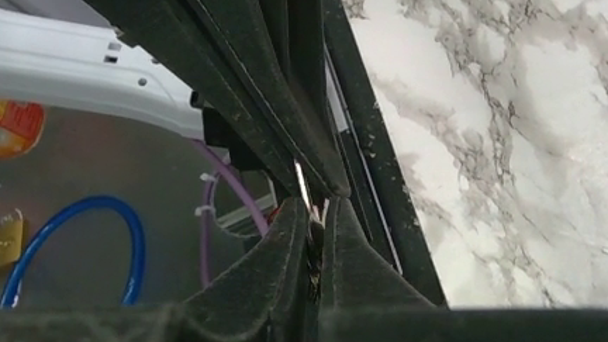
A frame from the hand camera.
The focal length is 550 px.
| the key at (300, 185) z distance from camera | 0.15 metres |
